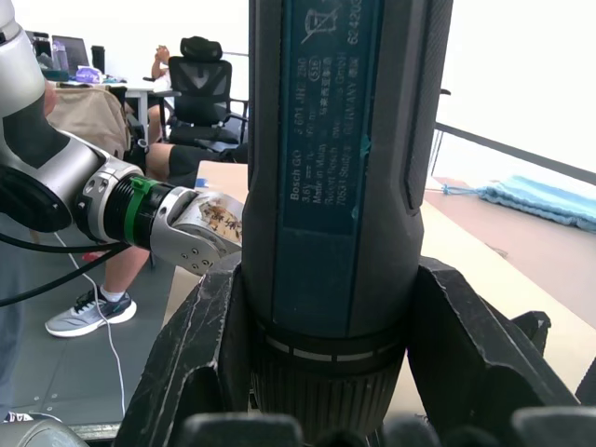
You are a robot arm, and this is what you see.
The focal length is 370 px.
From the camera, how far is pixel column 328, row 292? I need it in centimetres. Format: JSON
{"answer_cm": 6.9}

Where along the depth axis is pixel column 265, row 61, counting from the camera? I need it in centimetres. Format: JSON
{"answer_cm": 6.1}

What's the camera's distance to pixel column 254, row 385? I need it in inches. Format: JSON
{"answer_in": 3.4}

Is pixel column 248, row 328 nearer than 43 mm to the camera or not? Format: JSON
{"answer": false}

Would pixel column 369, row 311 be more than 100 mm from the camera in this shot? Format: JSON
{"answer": false}

